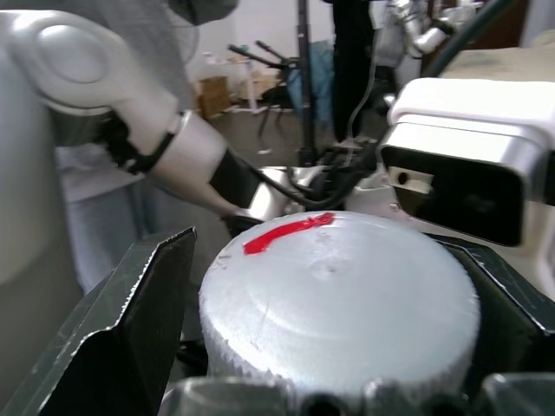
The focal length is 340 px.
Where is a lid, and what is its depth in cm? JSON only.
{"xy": [347, 304], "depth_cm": 6.5}
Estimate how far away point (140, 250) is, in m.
0.077
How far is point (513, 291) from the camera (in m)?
0.066
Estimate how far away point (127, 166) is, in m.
0.263
